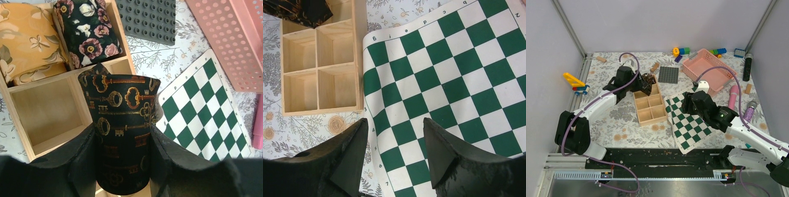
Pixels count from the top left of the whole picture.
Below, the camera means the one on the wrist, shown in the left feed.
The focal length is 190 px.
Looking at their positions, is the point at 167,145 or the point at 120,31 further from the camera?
the point at 120,31

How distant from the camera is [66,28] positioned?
20.0cm

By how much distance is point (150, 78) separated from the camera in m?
0.112

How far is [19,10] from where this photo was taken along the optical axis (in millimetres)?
175

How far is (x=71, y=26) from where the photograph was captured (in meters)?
0.195

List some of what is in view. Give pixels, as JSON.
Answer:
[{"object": "flowered tie", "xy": [89, 31]}, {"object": "rolled tie", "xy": [121, 113]}, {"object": "golden tie", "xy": [22, 39]}]

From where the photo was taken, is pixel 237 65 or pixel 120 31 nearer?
pixel 120 31

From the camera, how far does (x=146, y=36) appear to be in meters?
0.324

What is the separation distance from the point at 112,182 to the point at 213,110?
1.241 ft

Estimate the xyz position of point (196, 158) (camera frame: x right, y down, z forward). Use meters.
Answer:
(0.027, 0.025, 0.077)

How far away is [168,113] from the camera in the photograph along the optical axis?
0.360m

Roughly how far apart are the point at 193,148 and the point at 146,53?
8.68 inches

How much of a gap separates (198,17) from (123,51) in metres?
0.230

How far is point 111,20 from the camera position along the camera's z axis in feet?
0.822

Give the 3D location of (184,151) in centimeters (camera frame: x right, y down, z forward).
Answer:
(2.4, 2.4, 8.6)

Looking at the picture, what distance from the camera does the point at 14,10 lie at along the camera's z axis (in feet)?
0.566

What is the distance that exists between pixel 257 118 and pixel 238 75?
0.168 metres

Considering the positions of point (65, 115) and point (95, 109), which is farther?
point (65, 115)
